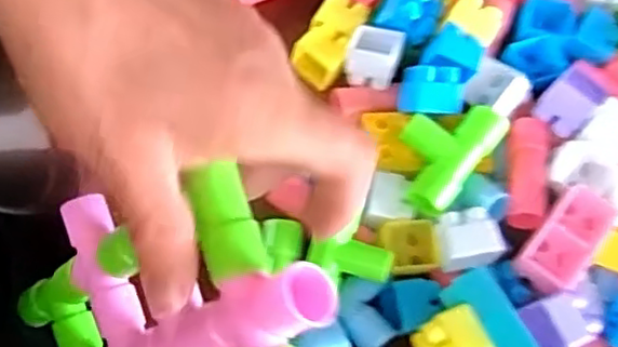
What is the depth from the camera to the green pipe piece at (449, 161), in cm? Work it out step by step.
Edge pixels: (491, 107), (412, 207)
True span across the line of sight ≈ 6.1 cm
Span in pixels = √((491 - 412)² + (207 - 107)²) = 127 px
Focal length ≈ 710 px
Depth = focal length · true span / span in pixels = 710 · 6.1 / 127 = 34.1 cm
